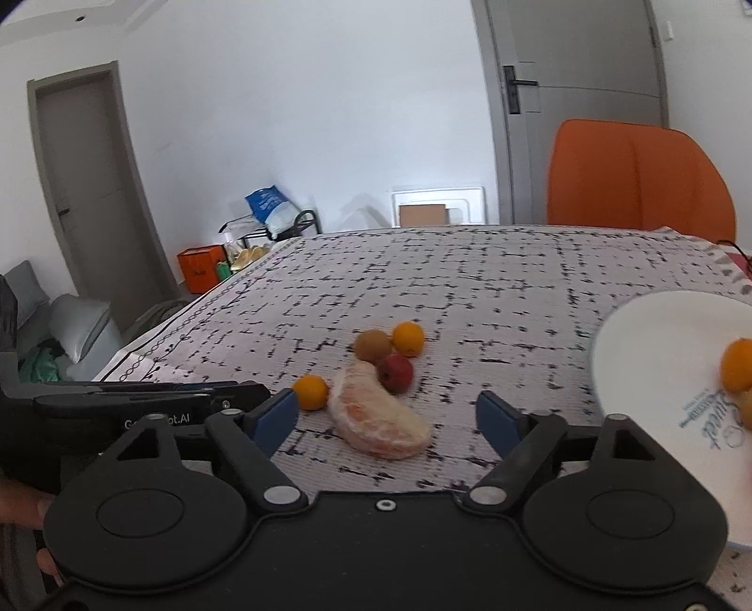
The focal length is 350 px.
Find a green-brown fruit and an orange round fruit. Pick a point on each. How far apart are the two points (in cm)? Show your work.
Green-brown fruit: pixel (372, 344), depth ≈ 24.9 cm
Orange round fruit: pixel (311, 391), depth ≈ 21.7 cm
Gap across the image ≈ 4.6 cm
Depth gap = 24.9 - 21.7 = 3.2 cm
Distance = sqrt(gap across the image^2 + depth gap^2) = sqrt(4.6^2 + 3.2^2) = 5.6 cm
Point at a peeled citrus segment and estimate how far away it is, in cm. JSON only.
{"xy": [372, 421], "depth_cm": 18.6}
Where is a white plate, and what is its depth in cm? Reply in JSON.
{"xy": [656, 353], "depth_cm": 18.2}
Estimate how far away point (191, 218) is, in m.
2.276
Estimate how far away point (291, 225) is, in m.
1.865
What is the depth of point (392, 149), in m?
1.613
